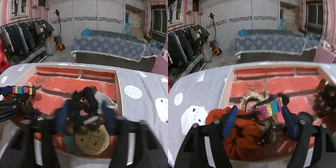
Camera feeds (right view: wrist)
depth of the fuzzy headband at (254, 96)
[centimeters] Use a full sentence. In this image, the depth of the fuzzy headband at (254, 96) is roughly 15.8 centimeters.
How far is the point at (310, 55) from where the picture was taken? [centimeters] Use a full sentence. From where the picture was taken, the point at (310, 55) is about 131.1 centimeters away.
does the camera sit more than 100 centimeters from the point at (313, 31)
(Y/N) Y
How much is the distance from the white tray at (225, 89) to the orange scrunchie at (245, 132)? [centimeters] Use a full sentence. The distance separating the white tray at (225, 89) and the orange scrunchie at (245, 132) is roughly 11.2 centimeters.
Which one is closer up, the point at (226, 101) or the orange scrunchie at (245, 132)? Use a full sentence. For the point at (226, 101) versus the orange scrunchie at (245, 132), closer to the camera is the orange scrunchie at (245, 132).
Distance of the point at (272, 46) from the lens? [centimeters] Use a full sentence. Looking through the camera, the point at (272, 46) is about 118.4 centimeters away.
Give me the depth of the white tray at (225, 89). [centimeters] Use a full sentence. The estimated depth of the white tray at (225, 89) from the camera is 18.0 centimeters.
